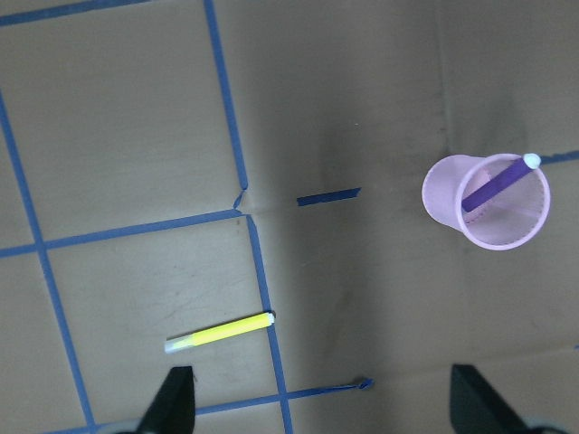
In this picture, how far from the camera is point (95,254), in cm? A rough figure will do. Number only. 48
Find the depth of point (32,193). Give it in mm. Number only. 462
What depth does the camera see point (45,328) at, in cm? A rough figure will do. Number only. 49
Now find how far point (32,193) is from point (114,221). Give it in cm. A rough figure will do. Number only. 9
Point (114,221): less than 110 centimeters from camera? Yes
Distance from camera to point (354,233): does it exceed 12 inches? Yes
